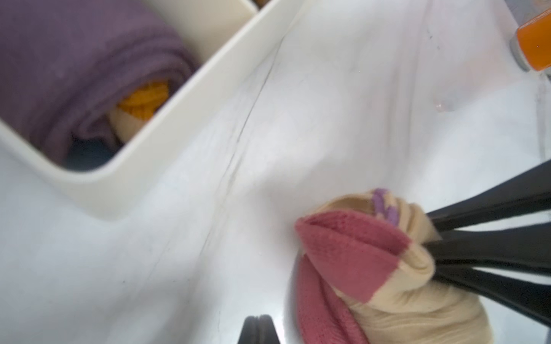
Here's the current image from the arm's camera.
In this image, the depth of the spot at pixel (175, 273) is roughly 11.1 centimetres.
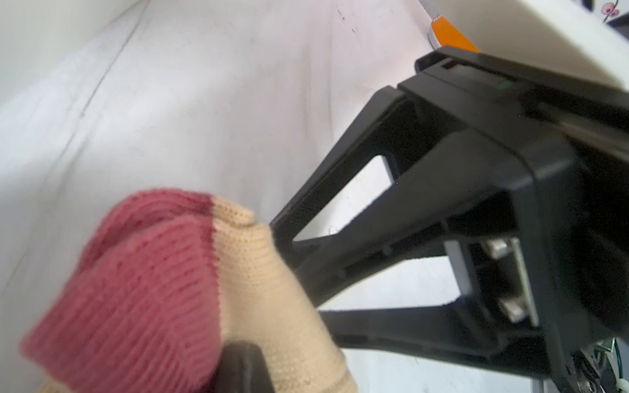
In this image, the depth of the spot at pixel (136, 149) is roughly 12.8 centimetres.
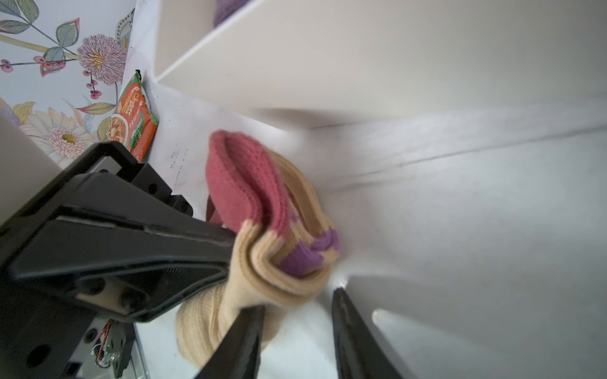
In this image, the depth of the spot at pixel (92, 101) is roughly 47.5 centimetres.
